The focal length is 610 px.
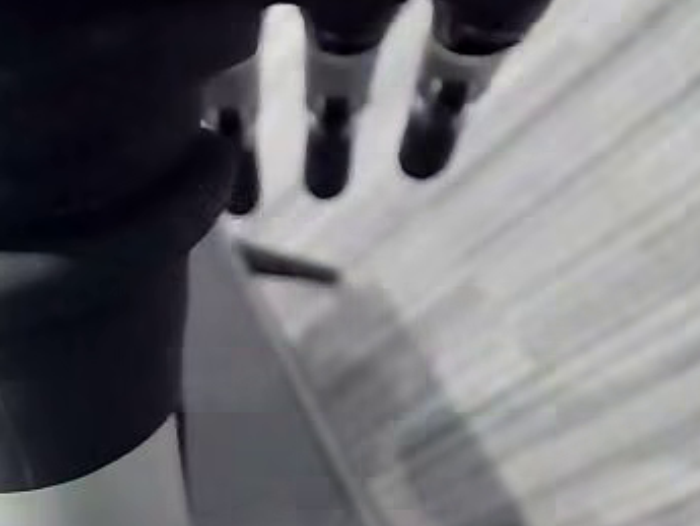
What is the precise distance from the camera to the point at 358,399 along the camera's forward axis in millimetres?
731

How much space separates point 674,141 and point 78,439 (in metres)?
0.623

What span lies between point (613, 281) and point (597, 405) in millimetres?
117

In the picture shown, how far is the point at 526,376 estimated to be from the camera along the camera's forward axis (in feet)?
2.076

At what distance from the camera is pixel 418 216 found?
703 millimetres

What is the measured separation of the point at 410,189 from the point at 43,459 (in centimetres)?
66.8

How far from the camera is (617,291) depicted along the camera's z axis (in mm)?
597

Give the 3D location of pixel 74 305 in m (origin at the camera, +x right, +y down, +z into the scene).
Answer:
(-0.025, 0.004, 0.053)

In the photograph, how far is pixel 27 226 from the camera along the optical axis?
0.164ft

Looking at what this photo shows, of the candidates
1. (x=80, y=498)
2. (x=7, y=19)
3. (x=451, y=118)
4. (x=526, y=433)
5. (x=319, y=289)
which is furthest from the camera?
(x=319, y=289)

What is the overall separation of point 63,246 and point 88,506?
0.030m

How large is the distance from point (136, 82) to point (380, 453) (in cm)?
70.3

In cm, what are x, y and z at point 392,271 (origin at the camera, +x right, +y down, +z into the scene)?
(4.8, 1.0, 71.6)

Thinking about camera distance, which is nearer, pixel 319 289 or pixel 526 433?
pixel 526 433

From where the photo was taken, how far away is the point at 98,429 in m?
0.060

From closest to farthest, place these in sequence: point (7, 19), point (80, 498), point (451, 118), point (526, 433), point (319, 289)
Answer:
point (7, 19) < point (80, 498) < point (451, 118) < point (526, 433) < point (319, 289)

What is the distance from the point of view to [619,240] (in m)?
0.600

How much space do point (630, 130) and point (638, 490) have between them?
32.7 cm

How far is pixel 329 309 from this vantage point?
75.8cm

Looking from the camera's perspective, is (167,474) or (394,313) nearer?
(167,474)

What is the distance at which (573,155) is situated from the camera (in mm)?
625

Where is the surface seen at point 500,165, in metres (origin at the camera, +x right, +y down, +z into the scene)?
(0.154, -0.101, 0.660)

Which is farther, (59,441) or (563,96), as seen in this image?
(563,96)
